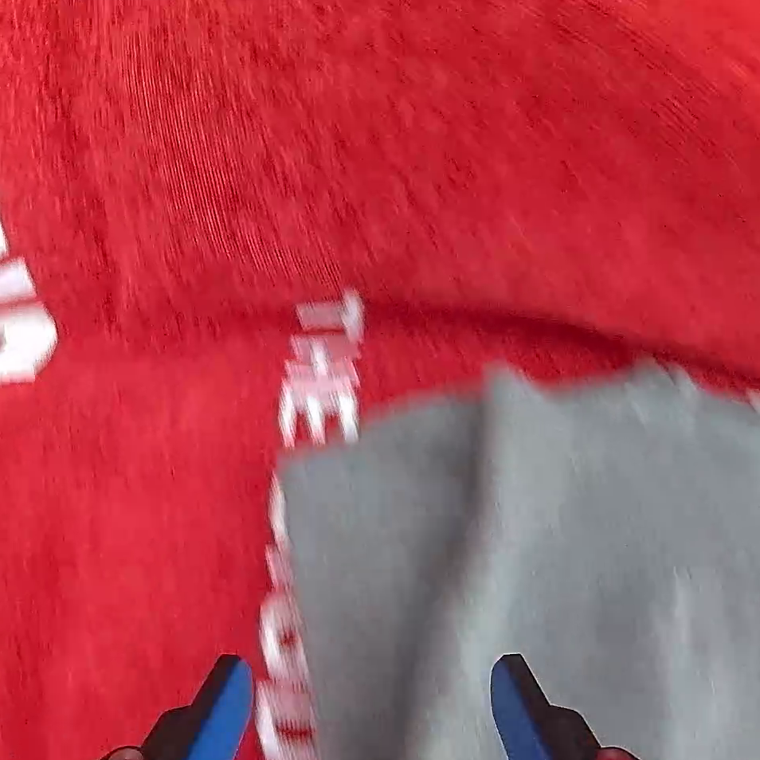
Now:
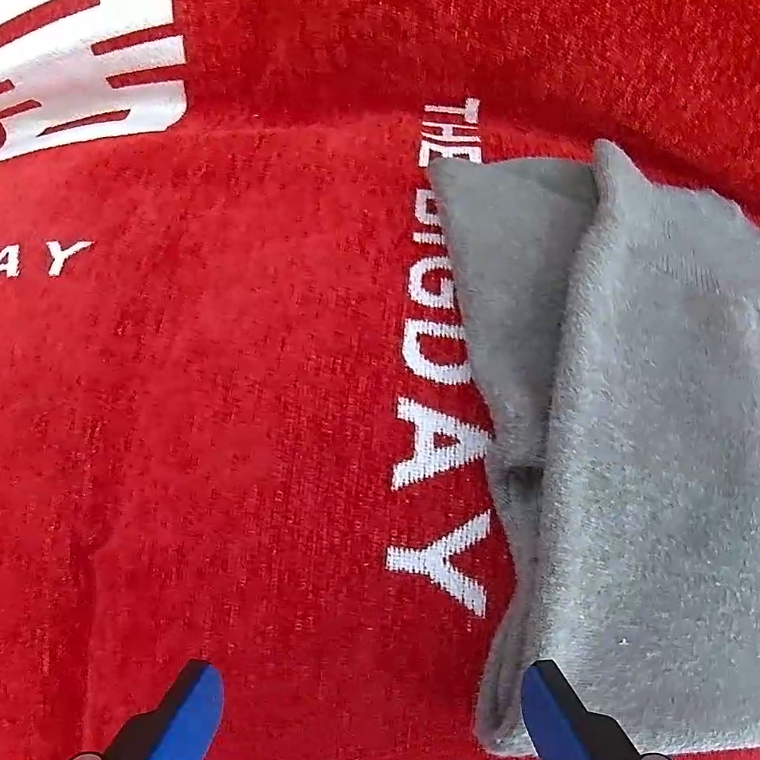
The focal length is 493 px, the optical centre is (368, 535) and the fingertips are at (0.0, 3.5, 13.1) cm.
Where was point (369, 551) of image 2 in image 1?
out of view
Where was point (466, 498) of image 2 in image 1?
out of view
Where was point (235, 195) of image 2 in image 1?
[101, 482]
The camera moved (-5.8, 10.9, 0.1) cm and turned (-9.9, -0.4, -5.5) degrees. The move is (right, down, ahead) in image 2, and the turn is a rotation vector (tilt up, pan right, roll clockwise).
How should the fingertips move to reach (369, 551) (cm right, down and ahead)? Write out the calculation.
In image 1: out of view, so can't triangulate
Depth by eye ≈ 16.7 cm
Right of the camera = (x − centre x) × depth / focal length = (369 − 368) × 16.7 / 493 = 0.0 cm
Down from the camera = (y − centre y) × depth / focal length = (551 − 535) × 16.7 / 493 = 0.5 cm
Offset = (right, down, depth) − fingertips = (0.0, 0.5, 16.7) − (0.0, 3.5, 13.1) = (0.0, -3.0, 3.6) cm
Would the fingertips close on that exact spot? no
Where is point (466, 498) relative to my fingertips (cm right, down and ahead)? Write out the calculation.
In image 1: out of view, so can't triangulate
Depth by eye ≈ 16.6 cm
Right of the camera = (x − centre x) × depth / focal length = (466 − 368) × 16.6 / 493 = 3.3 cm
Down from the camera = (y − centre y) × depth / focal length = (498 − 535) × 16.6 / 493 = -1.2 cm
Offset = (right, down, depth) − fingertips = (3.3, -1.2, 16.6) − (0.0, 3.5, 13.1) = (3.3, -4.7, 3.5) cm
Would the fingertips close on that exact spot? no
